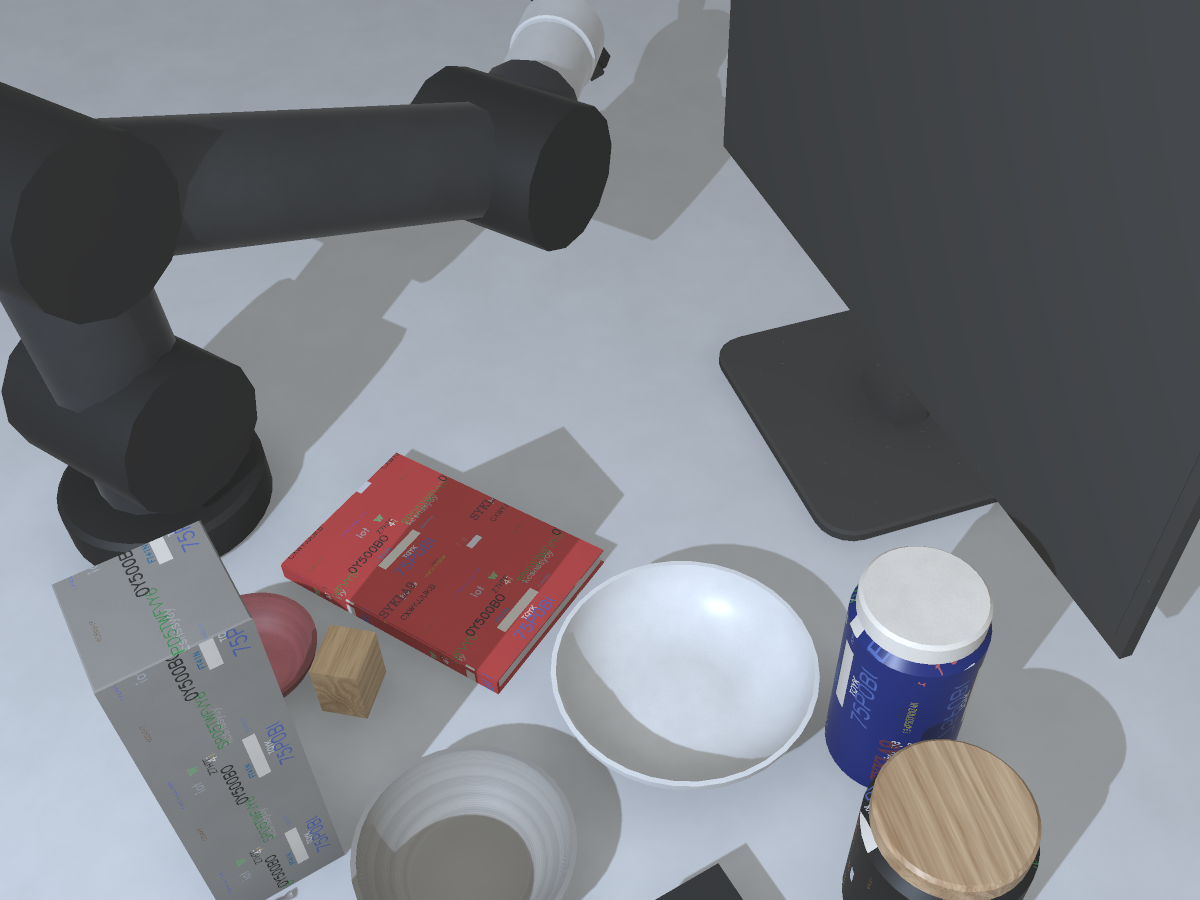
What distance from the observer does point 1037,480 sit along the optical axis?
2.273 feet

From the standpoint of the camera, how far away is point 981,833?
558 mm

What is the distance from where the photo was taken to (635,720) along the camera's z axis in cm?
71.7

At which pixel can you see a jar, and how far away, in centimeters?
[944,828], 56.0 centimeters

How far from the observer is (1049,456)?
2.214ft

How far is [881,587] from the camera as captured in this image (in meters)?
0.609

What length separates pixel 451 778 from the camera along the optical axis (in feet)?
2.226

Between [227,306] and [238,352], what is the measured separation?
0.064 m

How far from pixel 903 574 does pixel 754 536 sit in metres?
0.213

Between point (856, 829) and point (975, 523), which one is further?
point (975, 523)

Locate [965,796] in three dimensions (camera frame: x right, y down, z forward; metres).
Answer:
(0.174, 0.165, 0.571)

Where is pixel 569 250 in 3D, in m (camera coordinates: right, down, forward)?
(-0.027, -0.177, 1.059)

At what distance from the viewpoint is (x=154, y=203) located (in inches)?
26.26

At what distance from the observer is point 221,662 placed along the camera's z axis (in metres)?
0.516

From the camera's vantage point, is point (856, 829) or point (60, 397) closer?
point (856, 829)

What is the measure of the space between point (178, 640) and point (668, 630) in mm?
340

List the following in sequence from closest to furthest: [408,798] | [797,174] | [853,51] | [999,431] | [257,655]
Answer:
[257,655]
[408,798]
[999,431]
[853,51]
[797,174]

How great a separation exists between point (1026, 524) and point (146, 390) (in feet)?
1.757
